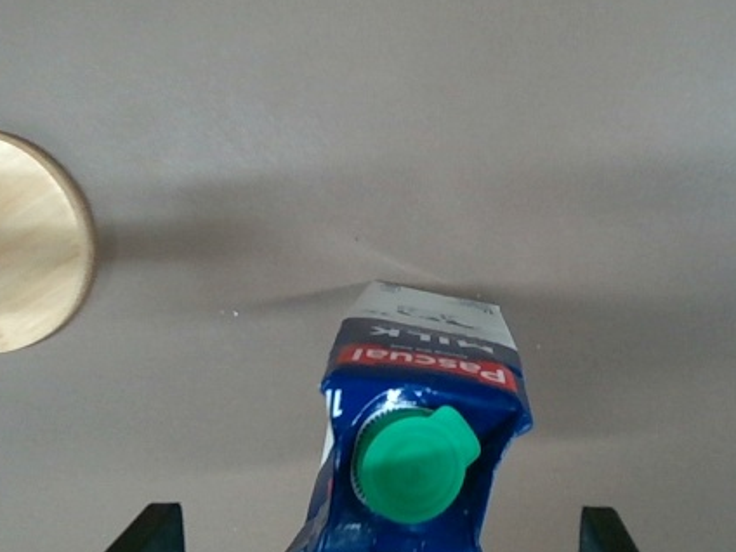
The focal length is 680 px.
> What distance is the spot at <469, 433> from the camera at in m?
The spot at <469, 433> has a depth from the camera of 0.187m.
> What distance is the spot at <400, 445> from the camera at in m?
The distance from the camera to the spot at <400, 445> is 0.184m.
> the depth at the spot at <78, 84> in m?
The camera sees the spot at <78, 84> at a depth of 0.380m.
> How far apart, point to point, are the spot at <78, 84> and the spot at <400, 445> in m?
In the real scene, the spot at <78, 84> and the spot at <400, 445> are separated by 0.297m, point to point.
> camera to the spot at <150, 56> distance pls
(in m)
The distance between the lens and the spot at <150, 56> is 0.374m.
